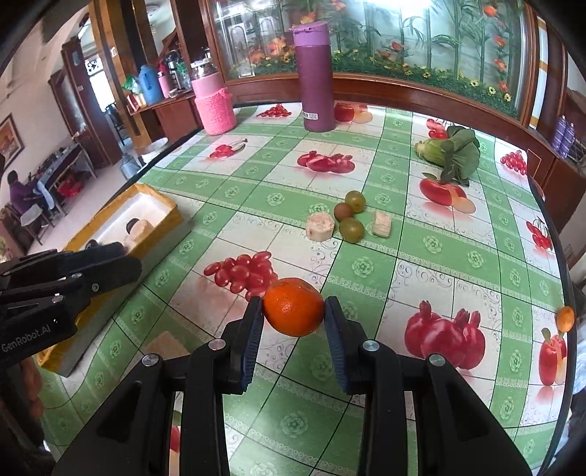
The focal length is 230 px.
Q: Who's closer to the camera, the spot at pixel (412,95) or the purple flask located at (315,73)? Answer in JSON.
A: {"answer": "purple flask located at (315,73)"}
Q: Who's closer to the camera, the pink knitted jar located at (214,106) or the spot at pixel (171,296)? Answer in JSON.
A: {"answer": "spot at pixel (171,296)"}
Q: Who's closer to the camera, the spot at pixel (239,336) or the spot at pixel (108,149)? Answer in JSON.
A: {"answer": "spot at pixel (239,336)"}
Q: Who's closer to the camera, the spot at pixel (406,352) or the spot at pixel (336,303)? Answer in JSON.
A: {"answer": "spot at pixel (336,303)"}
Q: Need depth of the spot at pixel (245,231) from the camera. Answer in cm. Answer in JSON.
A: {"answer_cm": 25.0}
